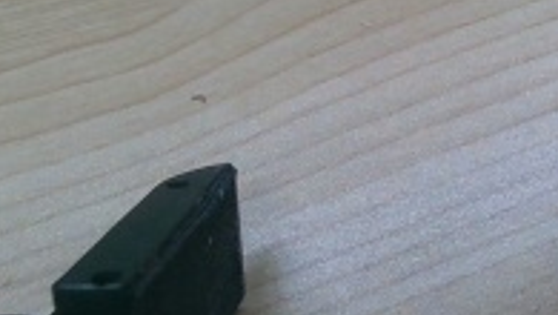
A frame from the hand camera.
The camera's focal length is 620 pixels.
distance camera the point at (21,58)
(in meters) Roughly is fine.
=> about 0.14 m
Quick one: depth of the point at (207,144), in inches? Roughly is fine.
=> about 5 in
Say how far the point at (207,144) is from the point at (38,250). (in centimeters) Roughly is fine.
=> about 4 cm
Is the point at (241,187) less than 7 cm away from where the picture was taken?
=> no
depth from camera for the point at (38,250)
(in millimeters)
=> about 121 mm
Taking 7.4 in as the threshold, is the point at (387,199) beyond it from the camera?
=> no
